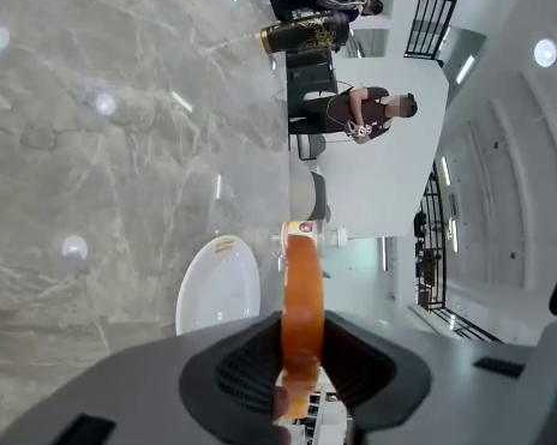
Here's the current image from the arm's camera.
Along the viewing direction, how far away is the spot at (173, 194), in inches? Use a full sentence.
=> Seen from the camera, the spot at (173, 194) lies at a depth of 5.7 in.
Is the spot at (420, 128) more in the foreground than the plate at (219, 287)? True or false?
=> False
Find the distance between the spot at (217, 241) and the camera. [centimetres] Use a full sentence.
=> Along the camera's viewing axis, the spot at (217, 241) is 18.8 cm out.
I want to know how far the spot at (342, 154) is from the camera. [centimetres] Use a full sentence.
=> The distance from the camera to the spot at (342, 154) is 271.8 cm.
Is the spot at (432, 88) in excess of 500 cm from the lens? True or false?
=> False
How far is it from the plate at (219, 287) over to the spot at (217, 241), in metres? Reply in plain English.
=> Straight-line distance, the plate at (219, 287) to the spot at (217, 241): 0.048 m.
